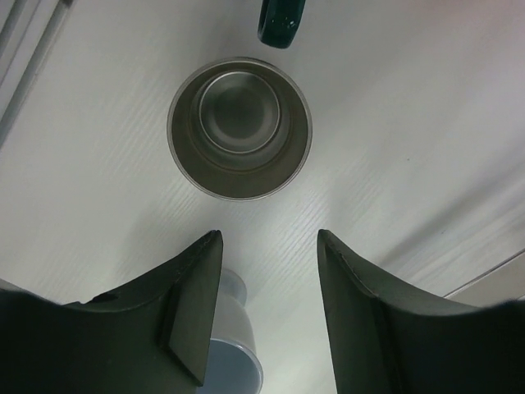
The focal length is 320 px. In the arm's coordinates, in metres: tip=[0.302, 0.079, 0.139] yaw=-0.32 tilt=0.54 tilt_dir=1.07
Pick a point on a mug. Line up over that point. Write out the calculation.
Mug: at (280, 18)
Going straight down, the gripper lands at: (254, 171)
Offset right in the picture ~ 0.007 m
Offset up in the picture ~ 0.095 m
Picture right, in the arm's axes = (cos(yaw), sin(yaw)) = (cos(-0.32), sin(-0.32)) = (0.949, -0.315)
Picture up, in the arm's axes = (-sin(yaw), cos(yaw)) = (0.315, 0.949)
Move = offset right * picture right + offset up * picture up = 0.007 * (0.949, -0.315) + 0.095 * (0.315, 0.949) = (0.037, 0.088) m
New position = tip + move = (0.302, 0.079) + (0.037, 0.088) = (0.339, 0.167) m
Length of the move = sqrt(0.037**2 + 0.088**2) = 0.095 m
Lined up before the move (within 0.02 m)? 0.095 >= 0.02, so no
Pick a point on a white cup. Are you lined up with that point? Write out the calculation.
White cup: at (234, 369)
Going straight down, the gripper lands at: (254, 171)
Offset right in the picture ~ -0.022 m
Offset up in the picture ~ -0.118 m
Picture right, in the arm's axes = (cos(yaw), sin(yaw)) = (cos(-0.32), sin(-0.32)) = (0.949, -0.315)
Picture up, in the arm's axes = (-sin(yaw), cos(yaw)) = (0.315, 0.949)
Move = offset right * picture right + offset up * picture up = -0.022 * (0.949, -0.315) + (-0.118) * (0.315, 0.949) = (-0.058, -0.105) m
New position = tip + move = (0.302, 0.079) + (-0.058, -0.105) = (0.244, -0.026) m
Length of the move = sqrt((-0.058)**2 + (-0.105)**2) = 0.120 m
Lined up (within 0.02 m)? 0.120 >= 0.02, so no
